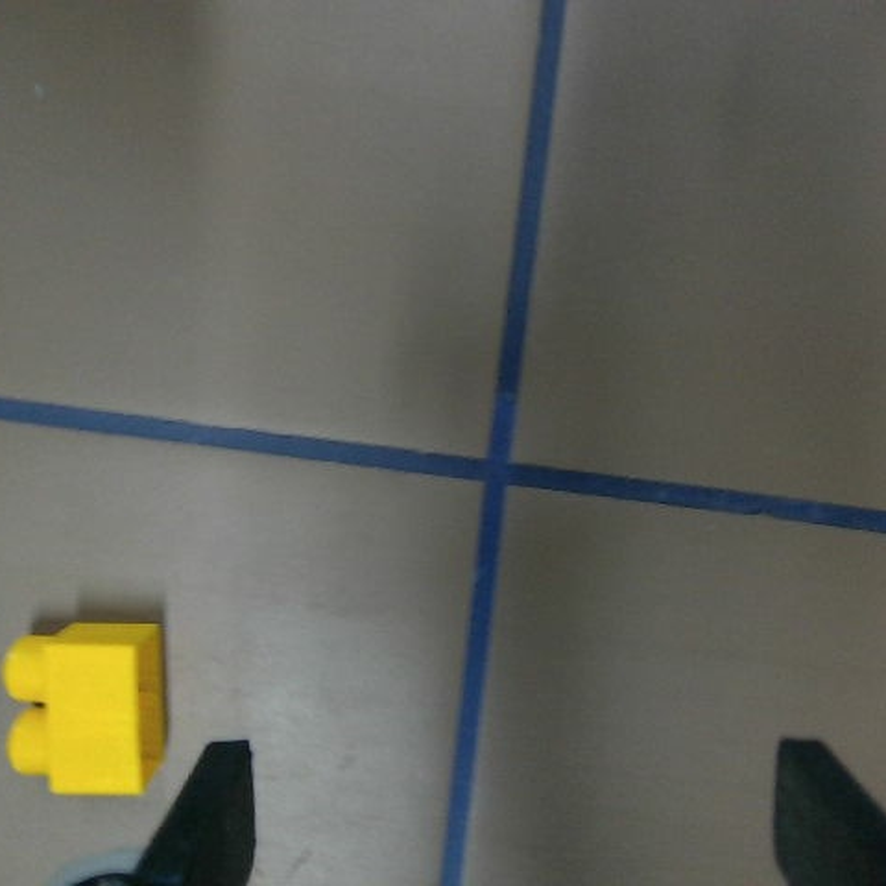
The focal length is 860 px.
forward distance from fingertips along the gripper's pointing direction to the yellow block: 164 mm
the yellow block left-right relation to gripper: left
